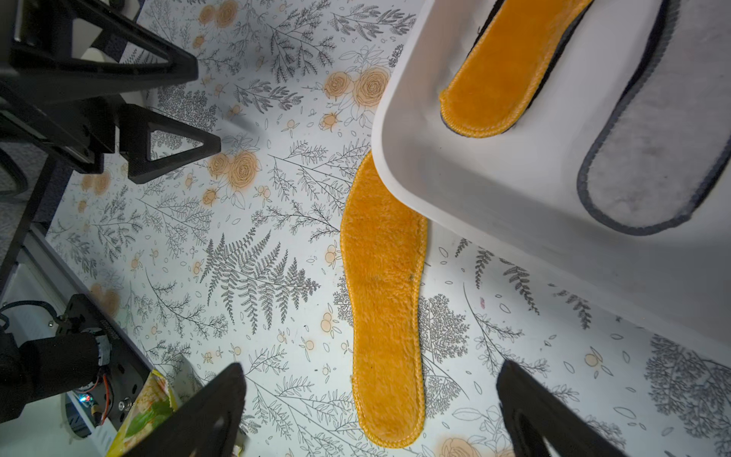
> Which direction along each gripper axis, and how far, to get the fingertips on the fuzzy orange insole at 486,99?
Right by 8.3 centimeters, up by 8.5 centimeters, forward by 14.4 centimeters
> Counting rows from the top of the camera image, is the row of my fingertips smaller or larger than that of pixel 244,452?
Smaller
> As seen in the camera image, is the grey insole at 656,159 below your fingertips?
No
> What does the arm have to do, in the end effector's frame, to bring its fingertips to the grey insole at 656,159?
Right by 18.3 centimeters, up by 5.3 centimeters, forward by 10.4 centimeters
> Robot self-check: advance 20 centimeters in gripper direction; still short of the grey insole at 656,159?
No
